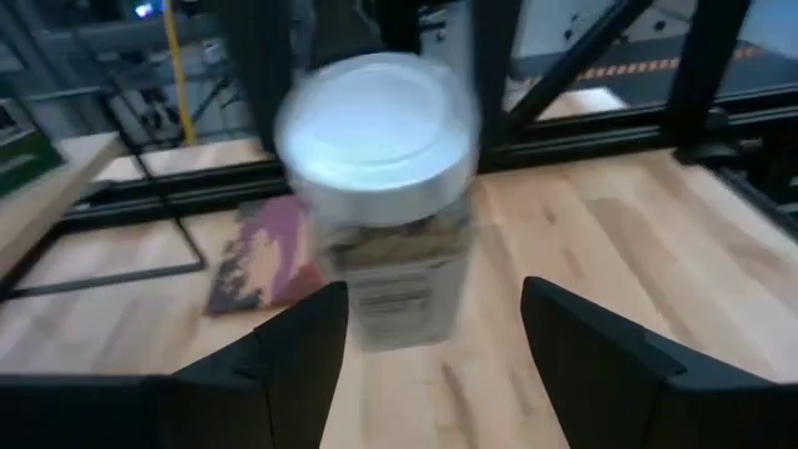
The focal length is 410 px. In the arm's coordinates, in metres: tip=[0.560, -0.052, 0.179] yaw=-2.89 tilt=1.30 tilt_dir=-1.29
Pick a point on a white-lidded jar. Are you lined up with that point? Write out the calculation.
White-lidded jar: pixel (378, 122)
Spot straight below the gripper: (439, 299)
Gap right in the picture ≈ -0.009 m
Gap up in the picture ≈ 0.002 m
Picture right, in the arm's axes = (cos(yaw), sin(yaw)) = (cos(-2.89), sin(-2.89)) = (-0.969, -0.249)
Picture up, in the arm's axes = (-sin(yaw), cos(yaw)) = (0.249, -0.969)
Move = gap right × picture right + gap up × picture up = -0.009 × (-0.969, -0.249) + 0.002 × (0.249, -0.969) = (0.009, 0.000) m
Goal = tip + move = (0.560, -0.052) + (0.009, 0.000) = (0.569, -0.052) m
Distance to move = √(0.009² + 0.000²) = 0.009 m
Lined up (within 0.02 m)? 0.009 < 0.02, so yes
